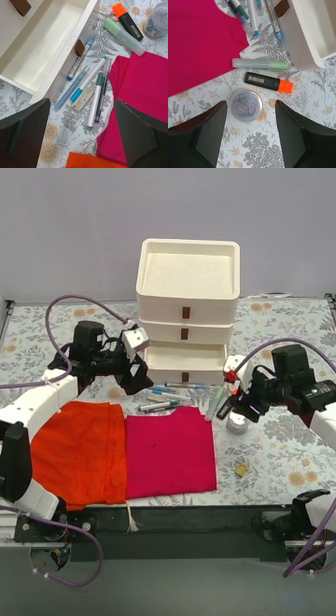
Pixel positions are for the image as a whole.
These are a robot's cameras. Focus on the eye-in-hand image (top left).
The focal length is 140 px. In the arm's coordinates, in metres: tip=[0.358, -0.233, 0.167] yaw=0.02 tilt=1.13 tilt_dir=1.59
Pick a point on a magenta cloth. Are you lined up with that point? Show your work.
Magenta cloth: pixel (155, 94)
Going straight down, the gripper lands at: (83, 110)
Offset right in the image ≈ 0.150 m
Offset up in the image ≈ 0.032 m
Image right, in the arm's axes = (cos(yaw), sin(yaw)) = (cos(0.02), sin(0.02)) = (1.000, 0.020)
Image up, in the arm's axes = (-sin(yaw), cos(yaw)) = (-0.020, 1.000)
Move = offset right × image right + offset up × image up = 0.150 × (1.000, 0.020) + 0.032 × (-0.020, 1.000) = (0.149, 0.035) m
Goal = tip + move = (0.358, -0.233) + (0.149, 0.035) = (0.507, -0.198) m
Distance to move = √(0.149² + 0.035²) = 0.153 m
Lined up (within 0.02 m)? 0.153 ≥ 0.02, so no
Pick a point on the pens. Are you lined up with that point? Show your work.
Pens: pixel (90, 77)
Going straight down, the gripper lands at: (83, 110)
Offset right in the image ≈ 0.015 m
Offset up in the image ≈ 0.071 m
Image right, in the arm's axes = (cos(yaw), sin(yaw)) = (cos(0.02), sin(0.02)) = (1.000, 0.020)
Image up, in the arm's axes = (-sin(yaw), cos(yaw)) = (-0.020, 1.000)
Move = offset right × image right + offset up × image up = 0.015 × (1.000, 0.020) + 0.071 × (-0.020, 1.000) = (0.014, 0.071) m
Goal = tip + move = (0.358, -0.233) + (0.014, 0.071) = (0.372, -0.162) m
Distance to move = √(0.014² + 0.071²) = 0.072 m
Lined up (within 0.02 m)? 0.072 ≥ 0.02, so no
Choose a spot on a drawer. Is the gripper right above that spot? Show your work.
Drawer: pixel (43, 45)
Going straight down, the gripper lands at: (83, 110)
Offset right in the image ≈ -0.093 m
Offset up in the image ≈ 0.152 m
Image right, in the arm's axes = (cos(yaw), sin(yaw)) = (cos(0.02), sin(0.02)) = (1.000, 0.020)
Image up, in the arm's axes = (-sin(yaw), cos(yaw)) = (-0.020, 1.000)
Move = offset right × image right + offset up × image up = -0.093 × (1.000, 0.020) + 0.152 × (-0.020, 1.000) = (-0.096, 0.150) m
Goal = tip + move = (0.358, -0.233) + (-0.096, 0.150) = (0.262, -0.083) m
Distance to move = √((-0.096)² + 0.150²) = 0.178 m
Lined up (within 0.02 m)? 0.178 ≥ 0.02, so no
